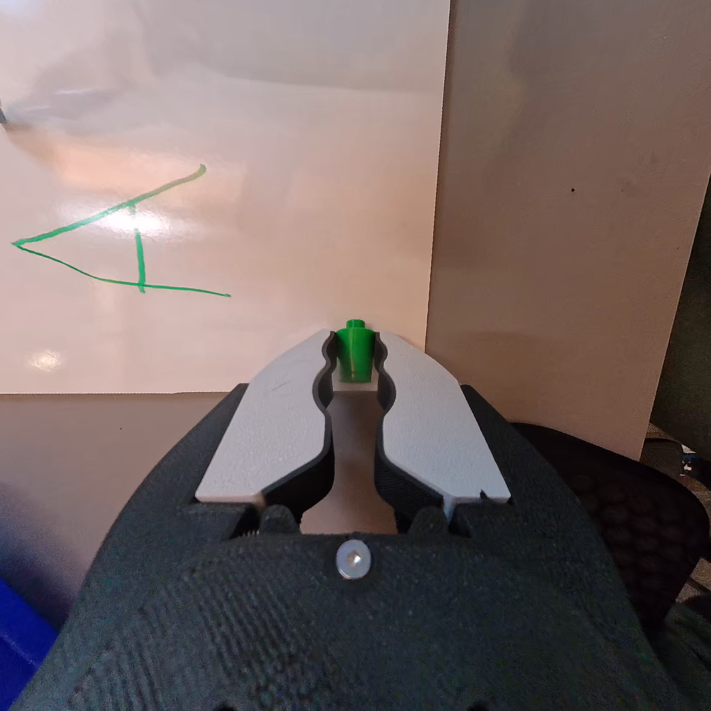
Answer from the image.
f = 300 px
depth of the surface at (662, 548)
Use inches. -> 7.0 inches
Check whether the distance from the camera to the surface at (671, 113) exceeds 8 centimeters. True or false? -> true
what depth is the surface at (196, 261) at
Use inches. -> 5.3 inches
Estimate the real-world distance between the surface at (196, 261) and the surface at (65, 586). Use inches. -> 7.2 inches
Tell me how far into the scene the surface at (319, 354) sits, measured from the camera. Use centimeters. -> 11.0 centimeters
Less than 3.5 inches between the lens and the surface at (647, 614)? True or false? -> false
